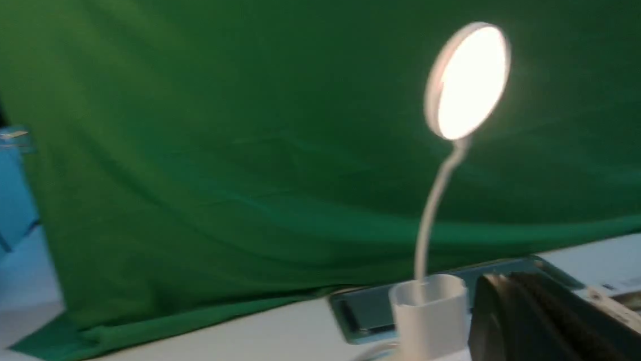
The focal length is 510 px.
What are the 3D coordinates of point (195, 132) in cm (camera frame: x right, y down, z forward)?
(-13.8, -5.3, 56.3)

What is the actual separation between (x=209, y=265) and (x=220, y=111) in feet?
0.62

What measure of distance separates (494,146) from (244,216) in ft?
1.04

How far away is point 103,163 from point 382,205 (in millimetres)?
327

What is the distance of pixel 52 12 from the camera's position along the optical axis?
49.7 cm

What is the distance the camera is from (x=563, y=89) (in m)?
0.62

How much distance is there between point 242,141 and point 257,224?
0.10 m

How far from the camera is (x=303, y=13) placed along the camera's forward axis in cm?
53.5

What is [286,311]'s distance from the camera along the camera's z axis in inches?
25.71

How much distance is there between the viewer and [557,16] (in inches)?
23.29

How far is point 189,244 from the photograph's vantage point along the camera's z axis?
1.983 feet

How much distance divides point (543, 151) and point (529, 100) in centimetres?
7.2

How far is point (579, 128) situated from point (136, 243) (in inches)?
22.06

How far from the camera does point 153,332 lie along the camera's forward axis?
0.63m

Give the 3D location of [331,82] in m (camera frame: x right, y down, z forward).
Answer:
(0.013, -0.109, 0.565)

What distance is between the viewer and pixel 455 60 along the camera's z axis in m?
0.41

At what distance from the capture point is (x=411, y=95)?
1.927 ft

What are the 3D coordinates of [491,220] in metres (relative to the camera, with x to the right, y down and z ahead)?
(0.225, 0.053, 0.672)
